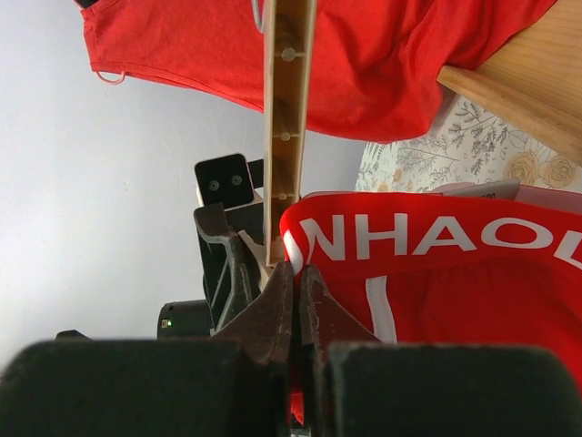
What is the depth value of the bright red underwear near (475, 270), in meters? A rough figure will do.
Answer: 0.17
Side of the bright red underwear near (475, 270) with respect to the end effector: left or right?
Answer: right
